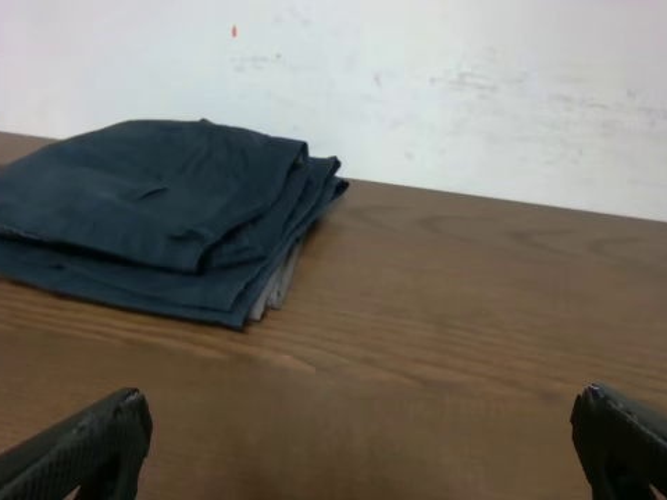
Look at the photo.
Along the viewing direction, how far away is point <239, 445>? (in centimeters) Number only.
26.6
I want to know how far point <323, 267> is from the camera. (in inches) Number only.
16.8
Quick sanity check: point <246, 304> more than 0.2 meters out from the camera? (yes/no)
yes
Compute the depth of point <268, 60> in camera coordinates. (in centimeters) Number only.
54.2
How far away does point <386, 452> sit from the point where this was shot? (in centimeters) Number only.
26.8
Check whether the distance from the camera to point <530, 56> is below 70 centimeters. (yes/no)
yes
